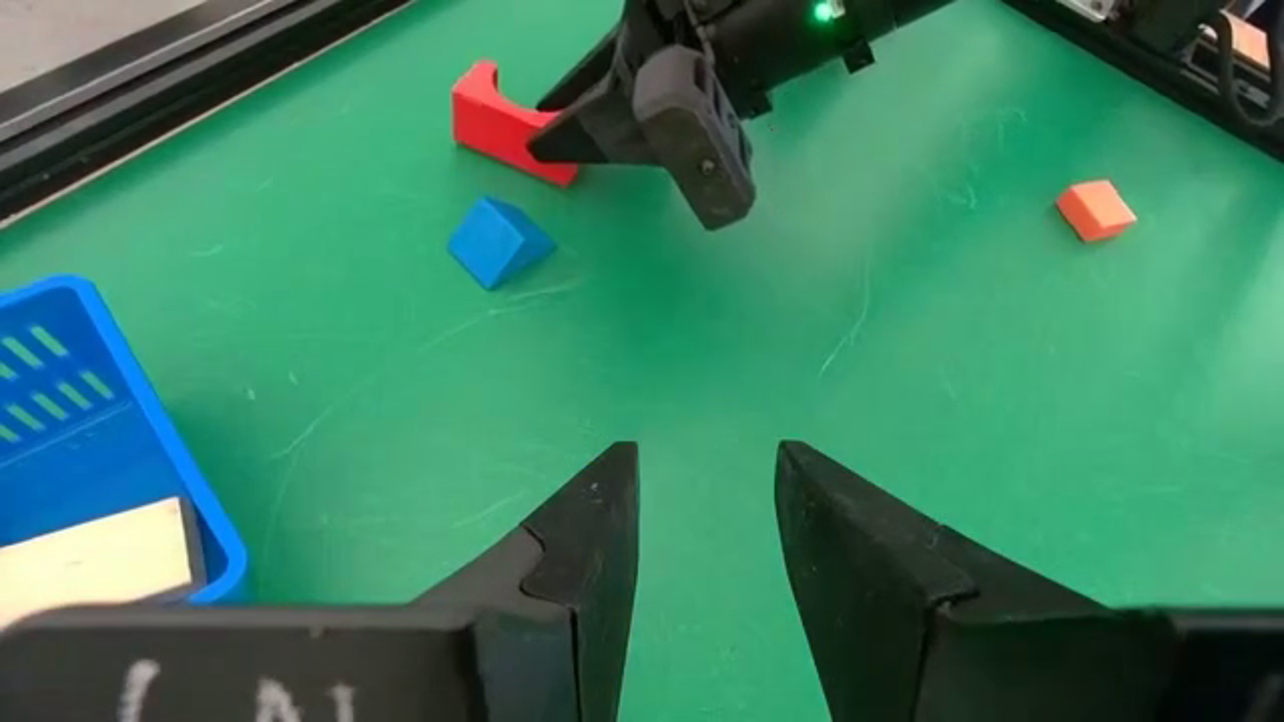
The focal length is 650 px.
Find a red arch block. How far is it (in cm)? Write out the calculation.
Location: (492, 123)
Edges: (456, 86), (570, 181)
Span in pixels = sqrt((570 - 456)^2 + (181 - 86)^2) = 148 px
True span ≈ 6.5 cm
Depth = focal length * true span / span in pixels = 650 * 6.5 / 148 = 28.5 cm
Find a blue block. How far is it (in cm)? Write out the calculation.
Location: (502, 241)
Edges: (470, 270), (525, 215)
Span in pixels = sqrt((525 - 470)^2 + (270 - 215)^2) = 78 px
True span ≈ 3.4 cm
Depth = focal length * true span / span in pixels = 650 * 3.4 / 78 = 28.3 cm
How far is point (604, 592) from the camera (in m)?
0.071
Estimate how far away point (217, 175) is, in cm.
28.1
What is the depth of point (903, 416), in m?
0.294
